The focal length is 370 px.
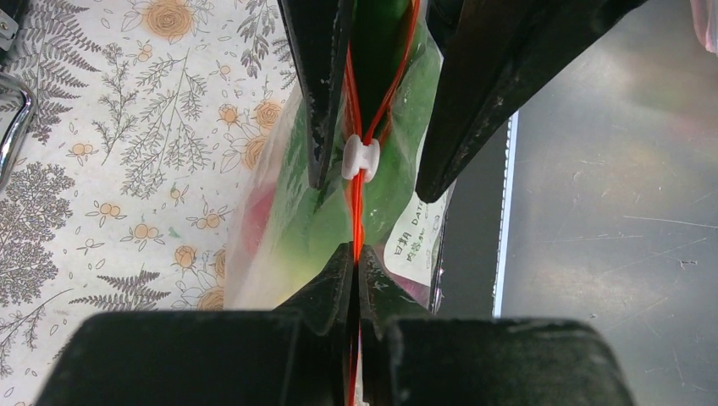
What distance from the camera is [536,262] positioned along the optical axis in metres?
0.367

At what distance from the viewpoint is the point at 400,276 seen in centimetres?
17.4

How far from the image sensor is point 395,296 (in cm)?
9.1

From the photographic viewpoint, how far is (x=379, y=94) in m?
0.137

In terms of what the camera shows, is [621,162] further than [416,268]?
Yes

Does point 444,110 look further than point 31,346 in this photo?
No

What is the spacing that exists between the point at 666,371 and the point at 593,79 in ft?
1.070

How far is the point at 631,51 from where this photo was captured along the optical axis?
442 mm

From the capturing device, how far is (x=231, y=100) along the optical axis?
35.3 cm

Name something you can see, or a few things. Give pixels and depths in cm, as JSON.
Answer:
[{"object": "orange-red zipper", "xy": [356, 212], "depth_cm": 13.0}, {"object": "white slider", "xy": [359, 157], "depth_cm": 12.2}, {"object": "metal sheet", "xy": [610, 212], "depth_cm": 39.3}]

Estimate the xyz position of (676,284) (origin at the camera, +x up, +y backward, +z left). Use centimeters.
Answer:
(-8.4, -38.9, -34.1)

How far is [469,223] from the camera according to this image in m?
0.364

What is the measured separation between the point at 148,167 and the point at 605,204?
0.467 metres

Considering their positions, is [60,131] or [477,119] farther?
[60,131]

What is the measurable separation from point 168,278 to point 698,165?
0.587 metres

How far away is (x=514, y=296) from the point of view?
0.357 metres

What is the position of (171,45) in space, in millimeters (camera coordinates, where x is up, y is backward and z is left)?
(159, -354, 186)

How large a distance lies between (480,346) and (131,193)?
36.2cm
